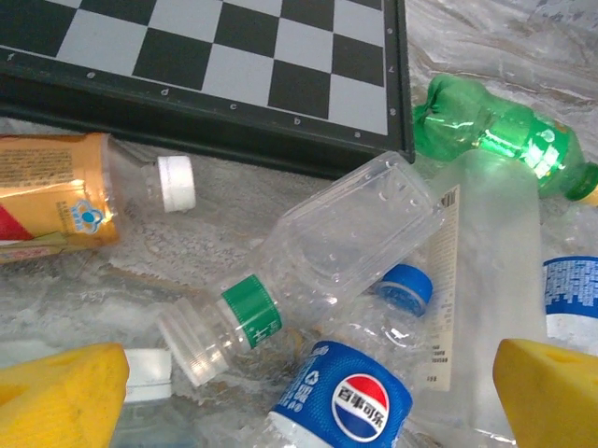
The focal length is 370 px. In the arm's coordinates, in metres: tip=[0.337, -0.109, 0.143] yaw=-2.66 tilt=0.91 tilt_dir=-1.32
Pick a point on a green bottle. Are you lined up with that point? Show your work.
Green bottle: pixel (462, 119)
Spot straight below the gripper: (246, 378)
Error right in the picture ≈ 0.132 m
Error up in the picture ≈ 0.166 m
Picture right, in the arm's axes = (cos(yaw), sin(yaw)) = (cos(-2.66), sin(-2.66)) = (-0.886, -0.463)
Picture up, in the arm's axes = (-sin(yaw), cos(yaw)) = (0.463, -0.886)
Move = error right * picture right + error up * picture up = 0.132 * (-0.886, -0.463) + 0.166 * (0.463, -0.886) = (-0.040, -0.208) m
Target = tip + move = (0.337, -0.109) + (-0.040, -0.208) = (0.297, -0.317) m
Length of the move = sqrt((-0.040)^2 + (-0.208)^2) = 0.212 m
Lined up (within 0.02 m)? 0.212 >= 0.02, so no
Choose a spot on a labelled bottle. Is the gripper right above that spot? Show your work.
Labelled bottle: pixel (333, 245)
Spot straight below the gripper: (246, 378)
Error right in the picture ≈ 0.032 m
Error up in the picture ≈ 0.060 m
Picture right, in the arm's axes = (cos(yaw), sin(yaw)) = (cos(-2.66), sin(-2.66)) = (-0.886, -0.463)
Picture up, in the arm's axes = (-sin(yaw), cos(yaw)) = (0.463, -0.886)
Move = error right * picture right + error up * picture up = 0.032 * (-0.886, -0.463) + 0.060 * (0.463, -0.886) = (-0.001, -0.068) m
Target = tip + move = (0.337, -0.109) + (-0.001, -0.068) = (0.336, -0.177) m
Length of the move = sqrt((-0.001)^2 + (-0.068)^2) = 0.068 m
Lined up (within 0.02 m)? 0.068 >= 0.02, so no
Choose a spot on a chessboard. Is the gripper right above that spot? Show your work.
Chessboard: pixel (285, 84)
Spot straight below the gripper: (246, 378)
Error right in the picture ≈ 0.008 m
Error up in the picture ≈ 0.172 m
Picture right, in the arm's axes = (cos(yaw), sin(yaw)) = (cos(-2.66), sin(-2.66)) = (-0.886, -0.463)
Picture up, in the arm's axes = (-sin(yaw), cos(yaw)) = (0.463, -0.886)
Move = error right * picture right + error up * picture up = 0.008 * (-0.886, -0.463) + 0.172 * (0.463, -0.886) = (0.073, -0.156) m
Target = tip + move = (0.337, -0.109) + (0.073, -0.156) = (0.410, -0.265) m
Length of the move = sqrt(0.073^2 + (-0.156)^2) = 0.172 m
Lined up (within 0.02 m)? 0.172 >= 0.02, so no
